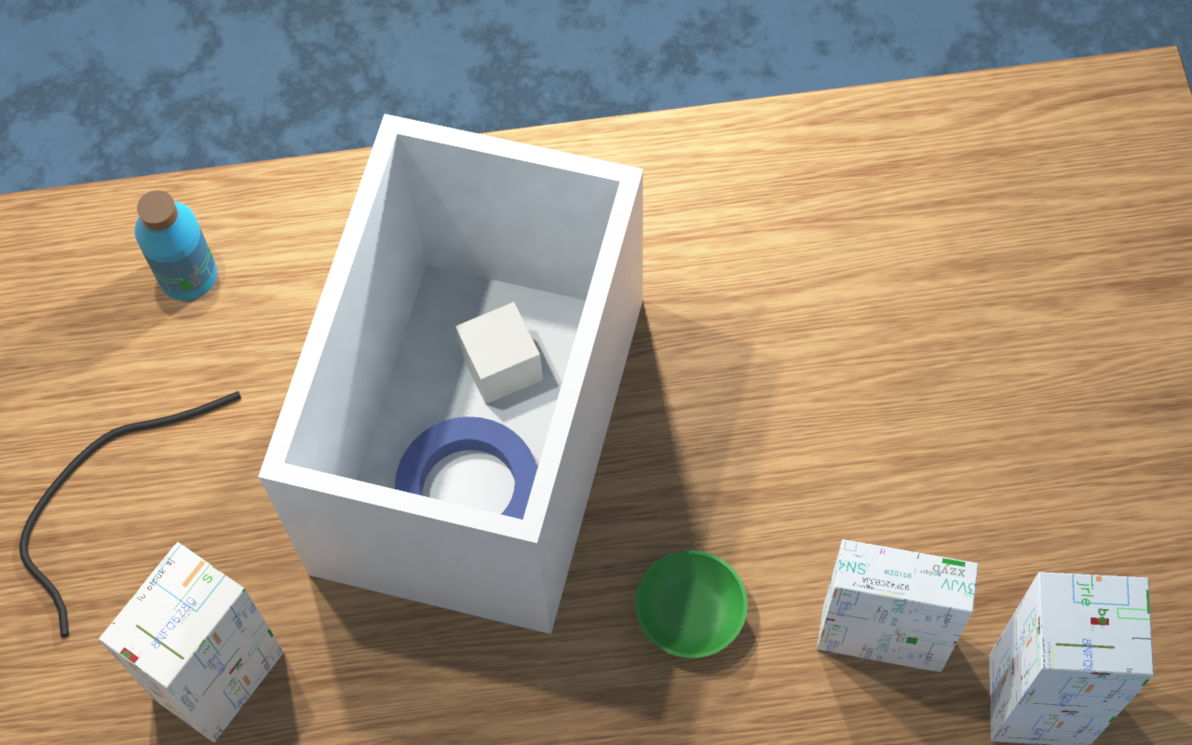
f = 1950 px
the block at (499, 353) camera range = 1.57 metres
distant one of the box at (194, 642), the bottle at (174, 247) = the bottle
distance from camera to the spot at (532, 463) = 1.56 metres
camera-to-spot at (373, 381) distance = 1.57 metres
